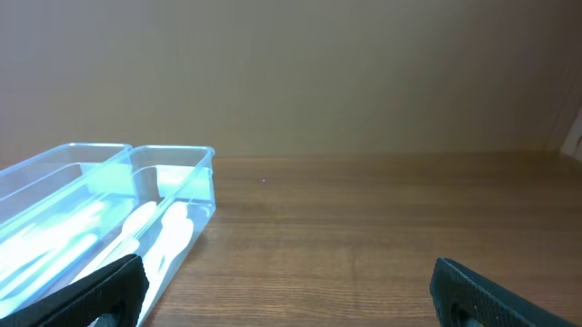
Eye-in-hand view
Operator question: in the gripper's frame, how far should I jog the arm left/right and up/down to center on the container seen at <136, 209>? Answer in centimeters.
23.8 cm to the left; 18.5 cm down
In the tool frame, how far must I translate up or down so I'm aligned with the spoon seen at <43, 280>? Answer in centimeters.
18.8 cm down
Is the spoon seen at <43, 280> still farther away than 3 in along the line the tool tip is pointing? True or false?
True
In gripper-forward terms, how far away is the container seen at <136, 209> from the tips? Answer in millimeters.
~311 mm
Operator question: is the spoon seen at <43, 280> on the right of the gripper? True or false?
False
